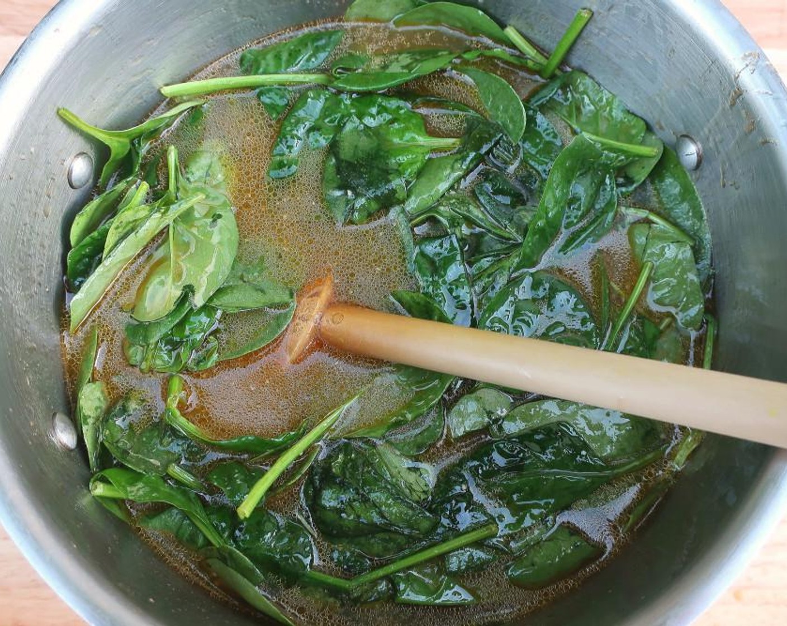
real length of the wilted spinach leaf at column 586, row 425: 5.1 centimetres
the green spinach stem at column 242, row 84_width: 0.4 centimetres
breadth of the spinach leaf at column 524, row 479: 2.8 centimetres
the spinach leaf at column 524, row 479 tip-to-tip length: 7.4 centimetres
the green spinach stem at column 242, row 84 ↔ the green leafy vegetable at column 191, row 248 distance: 5.8 centimetres
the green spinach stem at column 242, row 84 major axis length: 5.5 centimetres
